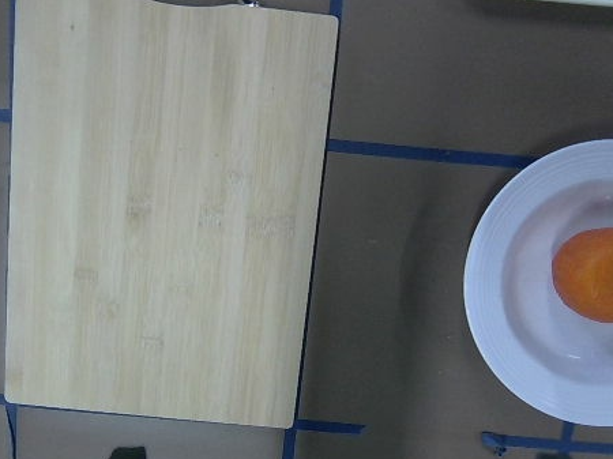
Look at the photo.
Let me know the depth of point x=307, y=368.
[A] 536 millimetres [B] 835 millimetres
A
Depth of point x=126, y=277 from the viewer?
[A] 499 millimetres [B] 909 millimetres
A
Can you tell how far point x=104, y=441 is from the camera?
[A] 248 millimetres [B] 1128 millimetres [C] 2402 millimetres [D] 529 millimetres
D
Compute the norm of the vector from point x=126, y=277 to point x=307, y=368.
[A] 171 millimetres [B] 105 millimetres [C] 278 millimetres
A
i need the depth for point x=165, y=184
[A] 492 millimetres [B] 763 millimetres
A
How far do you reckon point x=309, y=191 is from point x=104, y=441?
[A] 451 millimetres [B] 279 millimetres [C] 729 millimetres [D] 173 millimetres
B
